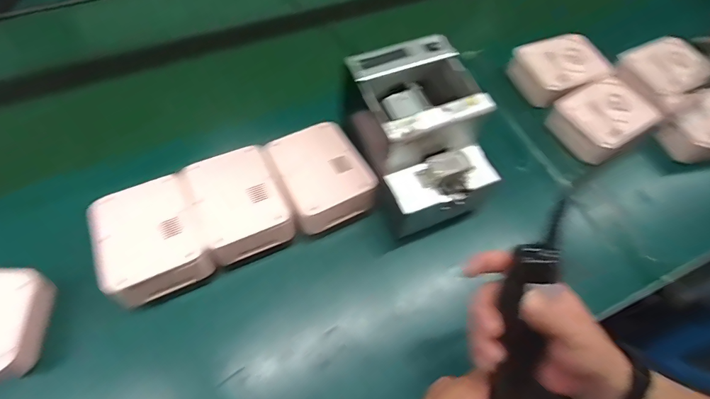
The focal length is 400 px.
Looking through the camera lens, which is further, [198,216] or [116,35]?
[116,35]

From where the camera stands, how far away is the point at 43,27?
70.9 centimetres

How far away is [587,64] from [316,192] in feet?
1.578

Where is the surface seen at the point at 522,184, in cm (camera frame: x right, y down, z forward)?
(23.5, -2.0, 55.9)

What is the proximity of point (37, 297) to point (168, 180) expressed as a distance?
17.6cm

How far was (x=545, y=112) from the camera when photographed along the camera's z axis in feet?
2.040

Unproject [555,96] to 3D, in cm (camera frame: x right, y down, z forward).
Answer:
(30.6, -15.7, 60.8)

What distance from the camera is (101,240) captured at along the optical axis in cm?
42.1

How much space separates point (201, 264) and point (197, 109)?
27.4cm

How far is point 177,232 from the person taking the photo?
0.433 metres

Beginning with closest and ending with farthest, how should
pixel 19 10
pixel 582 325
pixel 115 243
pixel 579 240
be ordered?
1. pixel 582 325
2. pixel 115 243
3. pixel 579 240
4. pixel 19 10

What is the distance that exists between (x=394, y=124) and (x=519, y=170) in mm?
252

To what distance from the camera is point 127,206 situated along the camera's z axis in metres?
0.444

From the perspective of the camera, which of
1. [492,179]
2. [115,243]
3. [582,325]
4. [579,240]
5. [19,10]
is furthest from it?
[19,10]

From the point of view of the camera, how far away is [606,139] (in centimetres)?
55.2

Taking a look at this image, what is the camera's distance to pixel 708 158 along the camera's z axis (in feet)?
1.899

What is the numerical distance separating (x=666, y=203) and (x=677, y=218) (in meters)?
0.027

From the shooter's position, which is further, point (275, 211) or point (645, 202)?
point (645, 202)

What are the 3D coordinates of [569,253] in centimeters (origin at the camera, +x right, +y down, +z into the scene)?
(29.7, 7.5, 55.1)

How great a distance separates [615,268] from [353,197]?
360 mm

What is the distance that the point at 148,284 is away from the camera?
1.341 ft

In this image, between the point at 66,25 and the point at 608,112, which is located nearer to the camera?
the point at 608,112

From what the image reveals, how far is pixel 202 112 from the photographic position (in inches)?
23.72
